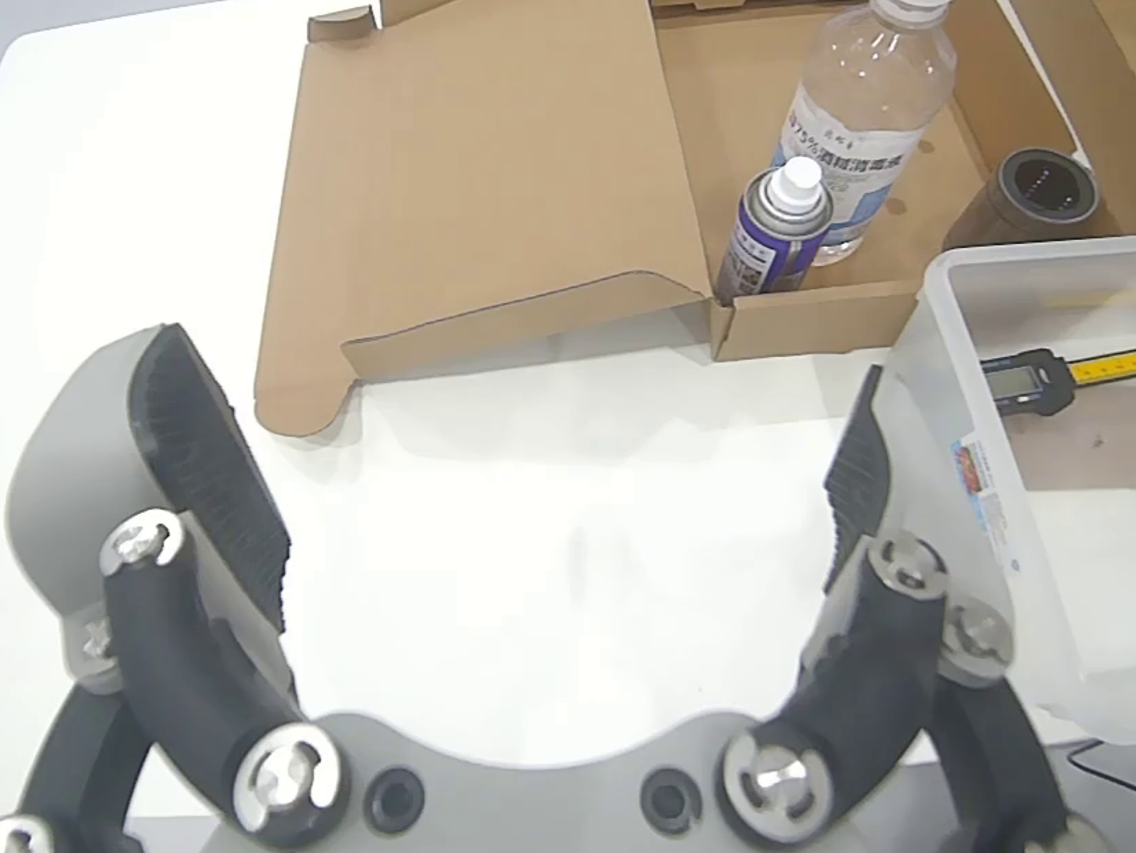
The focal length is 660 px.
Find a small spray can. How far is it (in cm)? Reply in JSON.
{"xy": [774, 243], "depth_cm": 31.7}
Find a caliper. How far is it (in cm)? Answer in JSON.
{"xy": [1125, 363], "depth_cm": 35.0}
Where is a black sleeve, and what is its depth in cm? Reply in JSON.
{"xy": [1038, 190], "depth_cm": 34.6}
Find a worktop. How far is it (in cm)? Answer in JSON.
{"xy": [120, 156], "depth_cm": 50.3}
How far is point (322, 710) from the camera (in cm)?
32.0
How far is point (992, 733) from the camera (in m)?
0.075
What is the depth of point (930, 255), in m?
0.400
